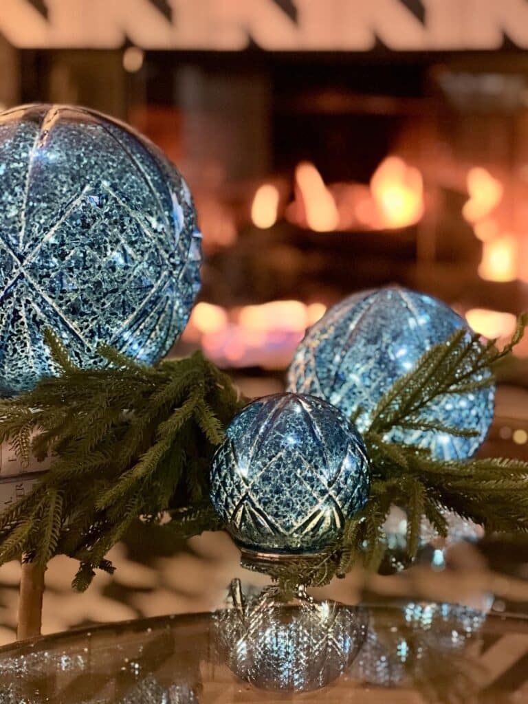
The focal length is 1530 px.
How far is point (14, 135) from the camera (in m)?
1.000
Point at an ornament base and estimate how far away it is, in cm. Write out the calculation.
Pixel: (273, 559)
Opposite edges: (240, 559), (320, 558)
Size in pixels = sqrt((320 - 240)^2 + (559 - 558)^2) = 80 px
Physical size ≈ 5.0 cm
Distance from the camera = focal length * physical size / size in pixels = 1530 * 5.0 / 80 = 95.6 cm
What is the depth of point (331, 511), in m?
0.927
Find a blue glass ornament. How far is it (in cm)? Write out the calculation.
Pixel: (386, 357)
Opposite edges: (316, 322), (489, 425)
Size in pixels = sqrt((489 - 316)^2 + (425 - 322)^2) = 201 px
Physical size ≈ 14.9 cm
Distance from the camera = focal length * physical size / size in pixels = 1530 * 14.9 / 201 = 113.4 cm
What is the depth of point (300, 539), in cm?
93.2
